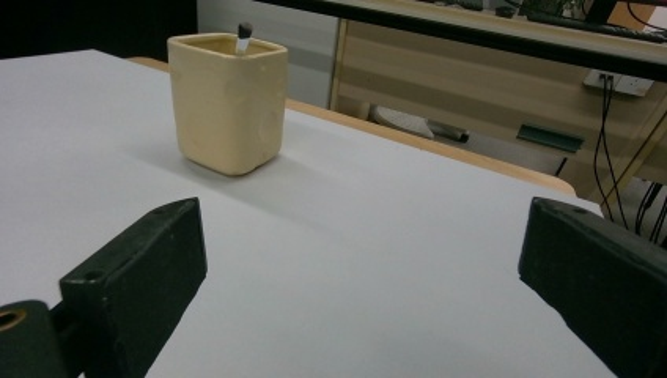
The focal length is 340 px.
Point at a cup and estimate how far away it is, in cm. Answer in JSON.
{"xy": [228, 85], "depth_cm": 26.6}
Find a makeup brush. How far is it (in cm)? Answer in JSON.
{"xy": [244, 27], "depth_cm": 24.2}
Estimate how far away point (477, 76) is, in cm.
130.4
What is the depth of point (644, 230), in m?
1.364
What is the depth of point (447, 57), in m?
1.320
